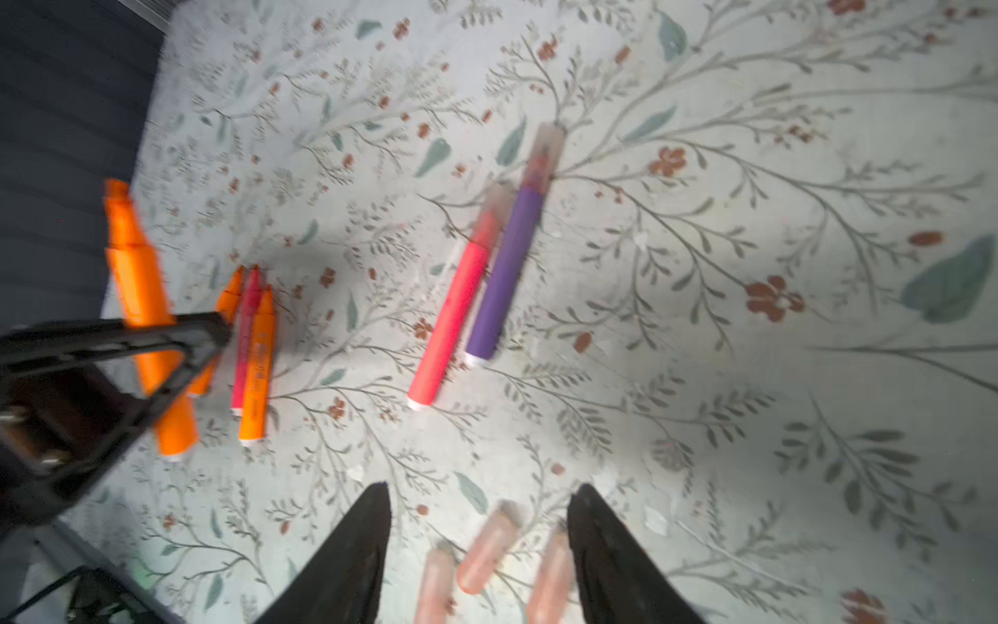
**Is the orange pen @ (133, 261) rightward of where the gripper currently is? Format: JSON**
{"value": false}

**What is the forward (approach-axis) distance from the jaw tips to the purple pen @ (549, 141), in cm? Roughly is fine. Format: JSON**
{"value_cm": 15}

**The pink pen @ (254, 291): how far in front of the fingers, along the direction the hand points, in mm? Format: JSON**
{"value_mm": 219}

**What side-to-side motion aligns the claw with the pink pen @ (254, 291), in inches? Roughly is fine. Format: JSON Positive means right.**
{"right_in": -8}

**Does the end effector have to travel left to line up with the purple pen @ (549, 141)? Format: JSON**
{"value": false}

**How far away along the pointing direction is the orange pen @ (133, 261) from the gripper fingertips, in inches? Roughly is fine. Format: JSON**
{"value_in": 3}

